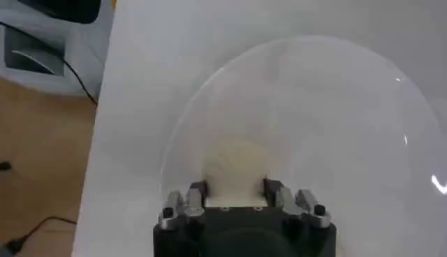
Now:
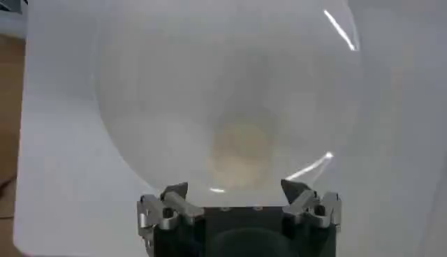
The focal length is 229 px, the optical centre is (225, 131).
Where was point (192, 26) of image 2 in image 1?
[263, 132]
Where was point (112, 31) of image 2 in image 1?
[182, 145]
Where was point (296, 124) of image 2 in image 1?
[374, 233]
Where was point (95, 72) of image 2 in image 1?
[161, 188]
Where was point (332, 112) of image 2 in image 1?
[416, 219]
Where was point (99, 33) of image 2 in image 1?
[169, 148]
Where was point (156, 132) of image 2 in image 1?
hidden
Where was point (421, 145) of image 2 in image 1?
out of view
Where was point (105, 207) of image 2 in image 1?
out of view
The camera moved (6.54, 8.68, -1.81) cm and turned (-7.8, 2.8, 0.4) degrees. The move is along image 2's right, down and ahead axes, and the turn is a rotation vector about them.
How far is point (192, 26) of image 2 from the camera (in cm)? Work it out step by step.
Same point in image 1: (263, 132)
Lens distortion: small
Corrected for the turn = (263, 132) rotated by (7.8, -2.8, -0.4) degrees = (252, 101)
Parallax in y = 101 − 26 = 75 px
Pixels from centre = 101 − 131 = -30 px
Depth = (focal length × move down − pixels from centre × move ahead) ÷ parallax = (229 × 8.68 − (-30) × (-1.81)) ÷ 75 = (1987.72 − 54.3) ÷ 75 = 1933.42 ÷ 75 = 25.8 cm
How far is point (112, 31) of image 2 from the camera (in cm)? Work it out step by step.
Same point in image 1: (182, 145)
Lens distortion: small
Corrected for the turn = (182, 145) rotated by (7.8, -2.8, -0.4) degrees = (170, 114)
Parallax in y = 114 − 31 = 83 px
Pixels from centre = 114 − 131 = -17 px
Depth = (focal length × move down − pixels from centre × move ahead) ÷ parallax = (229 × 8.68 − (-17) × (-1.81)) ÷ 83 = (1987.72 − 30.77) ÷ 83 = 1956.95 ÷ 83 = 23.6 cm
